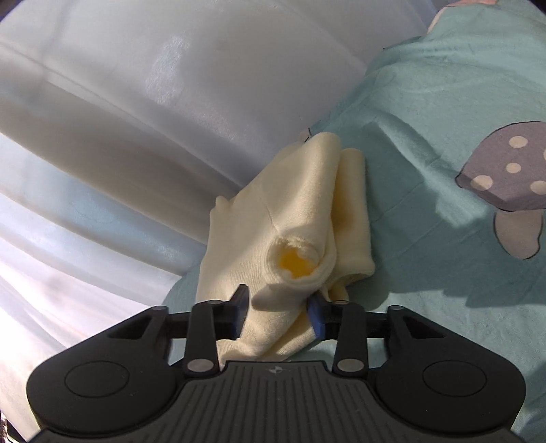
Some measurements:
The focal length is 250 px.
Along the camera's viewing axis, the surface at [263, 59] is 37 centimetres out.
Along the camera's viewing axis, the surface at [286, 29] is 33 centimetres out.
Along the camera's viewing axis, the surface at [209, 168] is 50 centimetres out.
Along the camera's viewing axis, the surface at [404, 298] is 12 centimetres out.
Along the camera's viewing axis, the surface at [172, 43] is 32 centimetres out.
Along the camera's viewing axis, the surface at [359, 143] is 22 centimetres out.
